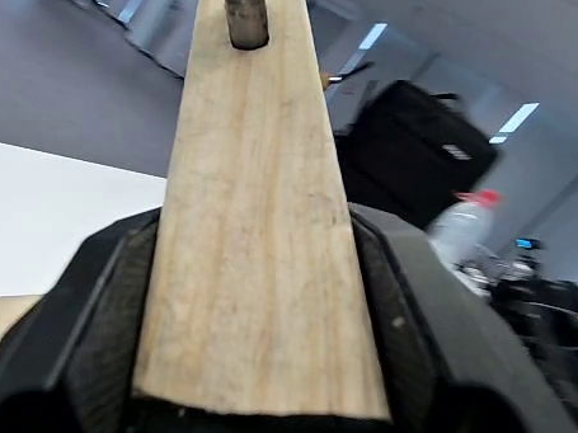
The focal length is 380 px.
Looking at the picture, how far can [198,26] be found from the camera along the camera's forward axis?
0.115 meters

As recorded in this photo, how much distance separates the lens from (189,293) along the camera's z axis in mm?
71

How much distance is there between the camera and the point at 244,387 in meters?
0.063

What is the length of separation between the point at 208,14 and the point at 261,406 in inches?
4.37

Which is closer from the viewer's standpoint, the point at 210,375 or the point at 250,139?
the point at 210,375

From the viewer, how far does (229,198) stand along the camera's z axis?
83 millimetres

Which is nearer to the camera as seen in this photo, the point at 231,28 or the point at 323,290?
the point at 323,290

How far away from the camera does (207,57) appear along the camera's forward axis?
0.107 metres

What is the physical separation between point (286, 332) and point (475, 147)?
962 millimetres

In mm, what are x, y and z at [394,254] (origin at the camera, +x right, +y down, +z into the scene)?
(18, 6, 64)

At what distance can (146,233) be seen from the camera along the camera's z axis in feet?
0.246

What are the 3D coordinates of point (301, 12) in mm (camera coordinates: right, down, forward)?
(4, -63, 118)

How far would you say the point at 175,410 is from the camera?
0.061 metres

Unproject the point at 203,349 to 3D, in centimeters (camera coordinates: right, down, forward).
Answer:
(-1.4, 2.3, 6.6)

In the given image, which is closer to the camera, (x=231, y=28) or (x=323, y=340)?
(x=323, y=340)

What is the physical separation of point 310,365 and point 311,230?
0.026 m

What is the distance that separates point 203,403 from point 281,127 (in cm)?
6.2

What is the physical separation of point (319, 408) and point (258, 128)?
6.3cm

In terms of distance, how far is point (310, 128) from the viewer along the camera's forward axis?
94mm

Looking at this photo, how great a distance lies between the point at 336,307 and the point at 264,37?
79 mm

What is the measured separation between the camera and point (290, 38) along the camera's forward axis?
0.111 meters
